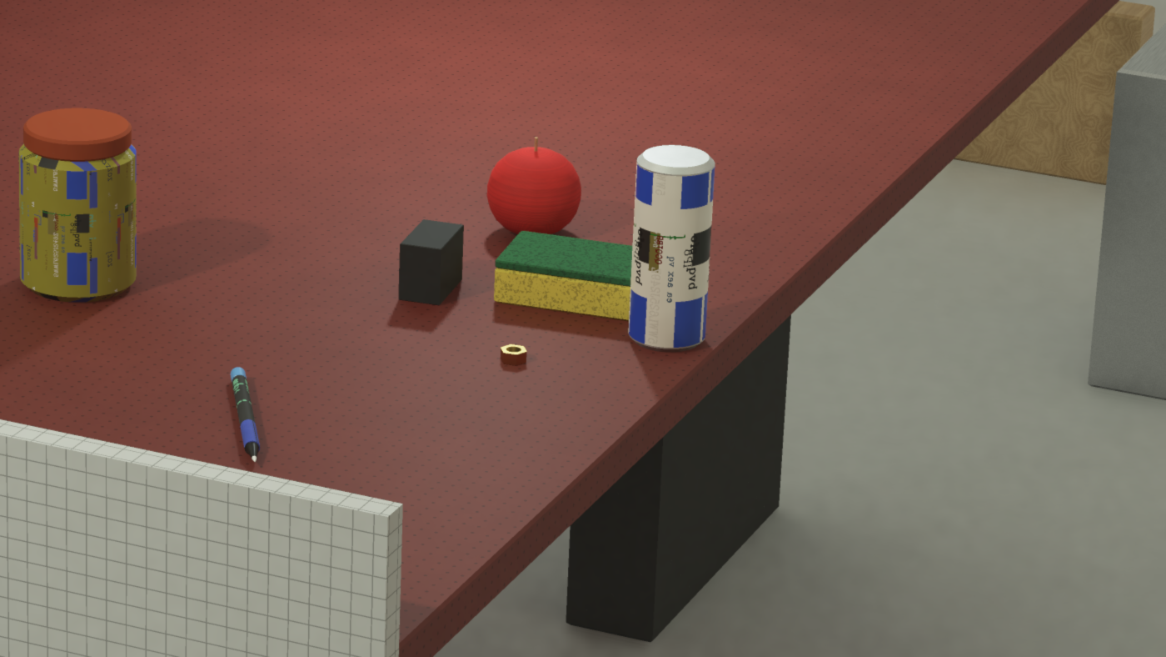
Question: How far away does the can at [671, 248] sit from the point where this was shot in m? Format: JSON
Answer: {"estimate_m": 2.81}

Question: Determine whether the jar at [77, 205] is located at a distance greater than 5 meters from the camera. Format: JSON
Answer: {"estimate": false}

Question: Farther one, the surface at [454, 58] or the surface at [641, 168]? Format: JSON
Answer: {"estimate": "surface at [454, 58]"}

Question: Which object, the nut at [513, 354] or the surface at [748, 360], has more distance to the camera? Format: JSON
Answer: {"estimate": "surface at [748, 360]"}

Question: distance from camera to the pen at [245, 412] in m? Format: JSON
Answer: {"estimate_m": 2.69}

